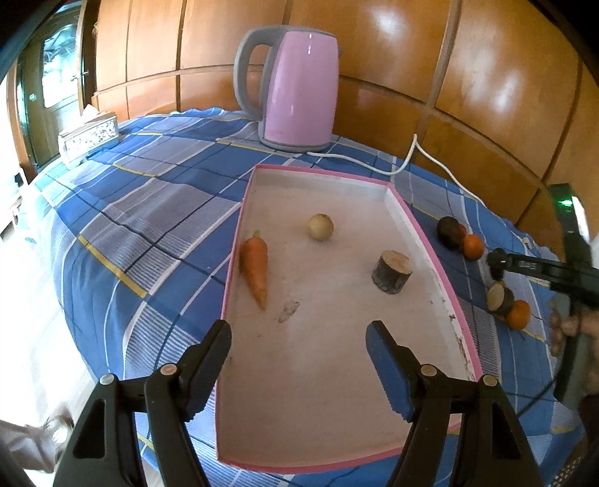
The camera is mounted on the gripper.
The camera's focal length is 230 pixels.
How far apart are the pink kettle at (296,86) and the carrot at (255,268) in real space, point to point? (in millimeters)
324 mm.

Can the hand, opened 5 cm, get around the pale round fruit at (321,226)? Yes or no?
Yes.

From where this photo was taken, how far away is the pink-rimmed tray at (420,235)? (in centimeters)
22.8 cm.

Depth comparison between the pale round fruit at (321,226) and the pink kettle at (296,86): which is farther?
The pink kettle.

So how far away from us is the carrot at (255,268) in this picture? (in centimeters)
18.1 cm.

